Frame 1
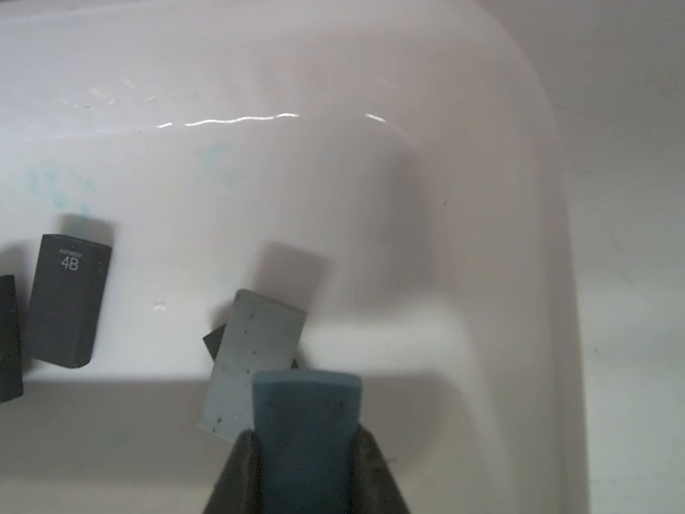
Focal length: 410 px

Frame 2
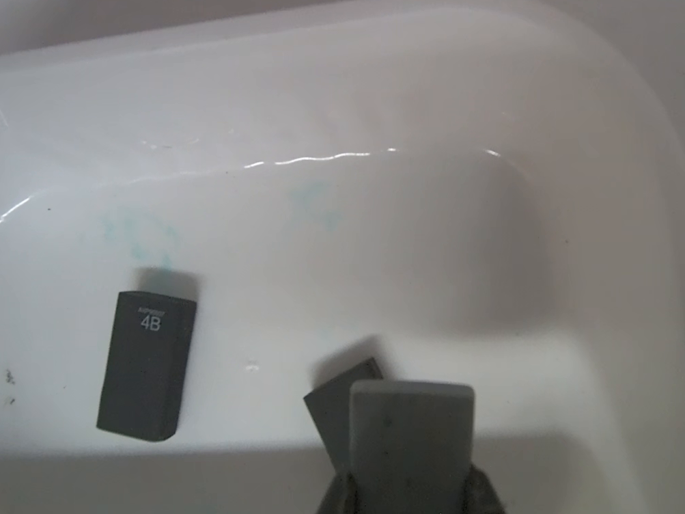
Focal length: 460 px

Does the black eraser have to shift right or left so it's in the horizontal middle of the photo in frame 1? Right.
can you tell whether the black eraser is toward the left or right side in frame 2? Left.
